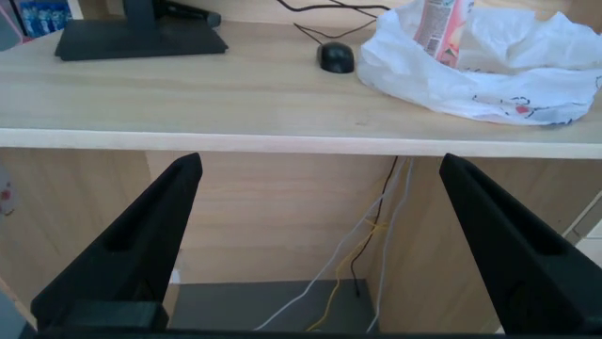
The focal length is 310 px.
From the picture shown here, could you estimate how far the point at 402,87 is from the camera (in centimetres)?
36.1

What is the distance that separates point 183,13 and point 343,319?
1.06m

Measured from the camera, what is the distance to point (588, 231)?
1.365ft

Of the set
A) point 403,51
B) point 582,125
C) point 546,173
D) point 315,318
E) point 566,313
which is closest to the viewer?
point 566,313

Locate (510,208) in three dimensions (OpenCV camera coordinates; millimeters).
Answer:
(68, 11, 98)

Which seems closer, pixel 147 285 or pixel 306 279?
pixel 147 285

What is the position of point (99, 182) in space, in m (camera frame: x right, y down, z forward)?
(-0.401, 0.017, 0.611)

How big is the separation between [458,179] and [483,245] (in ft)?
0.09

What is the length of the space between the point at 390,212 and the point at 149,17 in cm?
81.5

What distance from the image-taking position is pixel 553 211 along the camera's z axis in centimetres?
45.7

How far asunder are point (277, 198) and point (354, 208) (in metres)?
0.25

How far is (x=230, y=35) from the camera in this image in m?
0.55

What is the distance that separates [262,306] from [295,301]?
0.12 metres

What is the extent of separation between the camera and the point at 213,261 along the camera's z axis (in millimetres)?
1132

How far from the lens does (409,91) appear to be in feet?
1.18

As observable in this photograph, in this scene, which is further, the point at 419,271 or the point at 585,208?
the point at 419,271

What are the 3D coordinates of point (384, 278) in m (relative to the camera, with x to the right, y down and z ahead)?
(0.293, 0.359, 1.053)

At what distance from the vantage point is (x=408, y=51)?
312mm

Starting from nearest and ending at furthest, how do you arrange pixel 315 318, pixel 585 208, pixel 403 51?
pixel 403 51, pixel 585 208, pixel 315 318

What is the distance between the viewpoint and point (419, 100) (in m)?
0.36

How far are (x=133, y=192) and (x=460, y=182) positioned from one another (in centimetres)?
79.4

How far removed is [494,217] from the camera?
95mm

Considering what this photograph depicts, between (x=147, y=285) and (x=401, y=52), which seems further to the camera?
(x=401, y=52)
